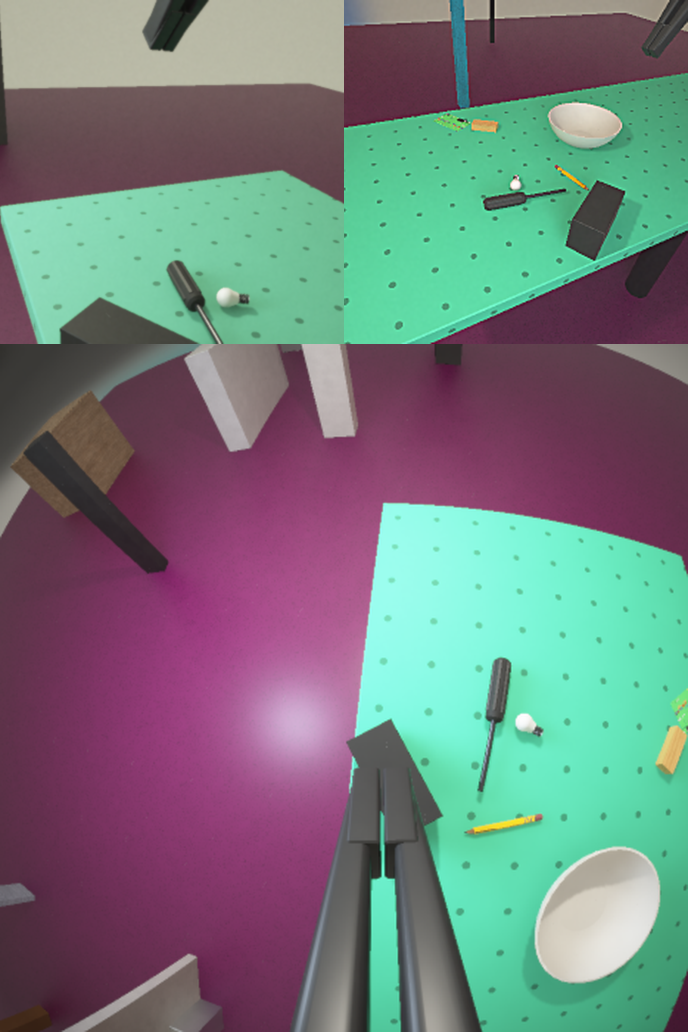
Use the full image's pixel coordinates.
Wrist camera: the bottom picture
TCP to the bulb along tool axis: 24.2 centimeters
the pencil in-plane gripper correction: right: 14.4 centimeters; down: 21.5 centimeters
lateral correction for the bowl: right
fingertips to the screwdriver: 30.4 centimeters
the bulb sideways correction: right: 17.1 centimeters
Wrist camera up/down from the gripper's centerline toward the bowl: down
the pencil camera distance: 36.3 centimeters
